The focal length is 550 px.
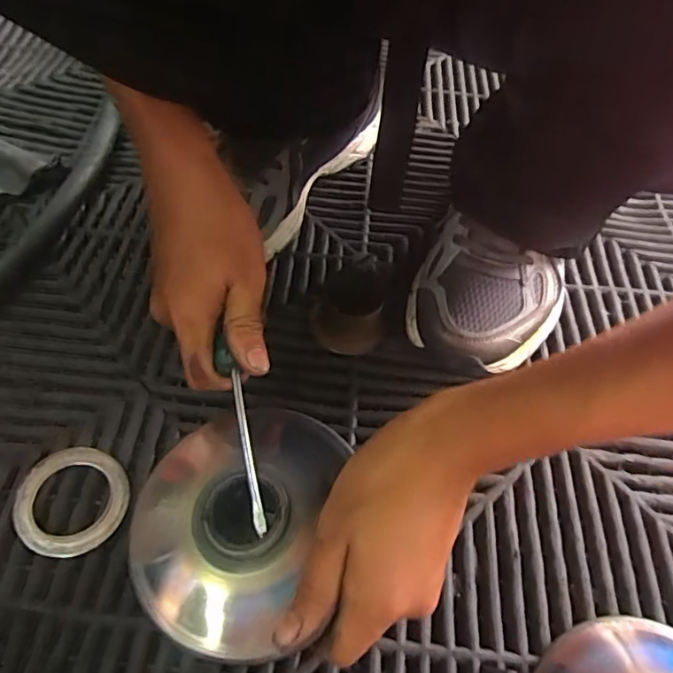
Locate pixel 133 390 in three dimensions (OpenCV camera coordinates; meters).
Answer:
(-0.141, 0.038, 0.380)

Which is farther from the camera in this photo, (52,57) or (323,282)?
(52,57)

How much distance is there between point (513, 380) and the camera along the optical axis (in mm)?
263

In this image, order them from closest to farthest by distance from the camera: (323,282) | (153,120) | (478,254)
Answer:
(153,120) → (478,254) → (323,282)

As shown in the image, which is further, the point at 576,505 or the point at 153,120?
the point at 576,505

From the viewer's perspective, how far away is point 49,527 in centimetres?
32.0

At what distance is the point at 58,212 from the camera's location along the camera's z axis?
0.46 m

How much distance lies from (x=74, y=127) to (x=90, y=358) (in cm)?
28.5

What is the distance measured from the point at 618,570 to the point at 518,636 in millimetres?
77

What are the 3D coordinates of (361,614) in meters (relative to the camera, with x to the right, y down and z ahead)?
(0.012, 0.128, 0.253)

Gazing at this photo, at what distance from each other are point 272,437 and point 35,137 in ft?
1.30

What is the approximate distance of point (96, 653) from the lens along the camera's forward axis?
0.947ft

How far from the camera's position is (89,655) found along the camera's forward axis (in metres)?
0.29

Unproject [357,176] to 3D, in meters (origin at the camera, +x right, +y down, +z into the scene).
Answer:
(0.020, -0.154, 0.536)

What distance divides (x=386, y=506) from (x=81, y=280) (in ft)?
1.02

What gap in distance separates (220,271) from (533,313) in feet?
0.74

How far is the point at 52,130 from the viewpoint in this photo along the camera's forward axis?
0.54m

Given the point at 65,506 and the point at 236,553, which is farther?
the point at 65,506

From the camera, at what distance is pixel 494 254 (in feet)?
1.31

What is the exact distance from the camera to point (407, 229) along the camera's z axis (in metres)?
0.50

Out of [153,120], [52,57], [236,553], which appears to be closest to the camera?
[236,553]

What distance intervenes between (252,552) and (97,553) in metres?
0.10

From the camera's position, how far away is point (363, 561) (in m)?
0.26
